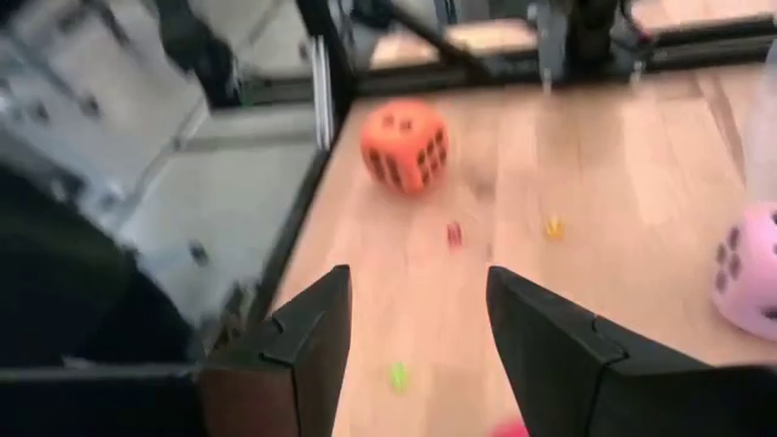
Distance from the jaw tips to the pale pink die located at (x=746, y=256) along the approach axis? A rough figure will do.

15 centimetres

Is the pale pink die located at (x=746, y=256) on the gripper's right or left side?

Right

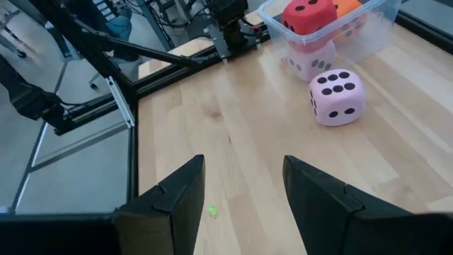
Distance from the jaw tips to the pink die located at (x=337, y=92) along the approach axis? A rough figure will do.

30 centimetres

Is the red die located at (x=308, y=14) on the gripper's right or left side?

Right

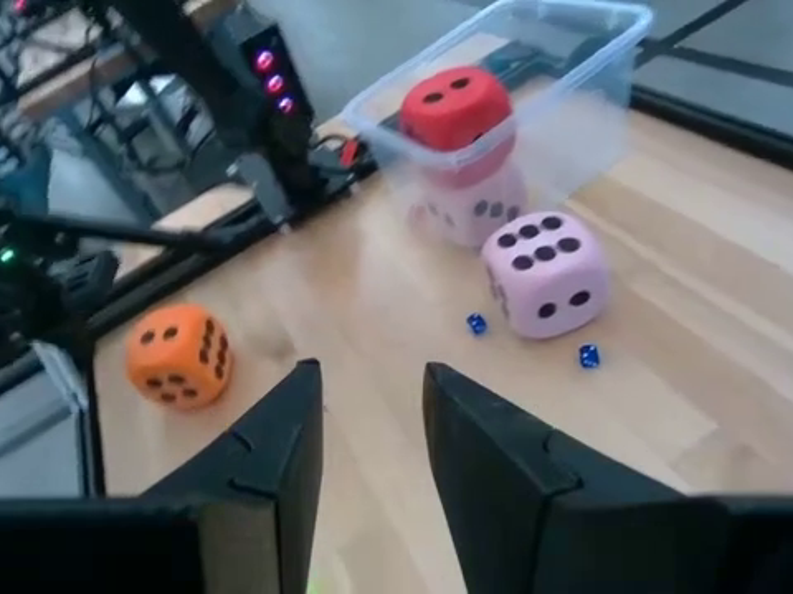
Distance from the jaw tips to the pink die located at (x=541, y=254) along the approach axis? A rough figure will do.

32 centimetres

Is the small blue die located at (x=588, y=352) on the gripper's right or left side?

Right

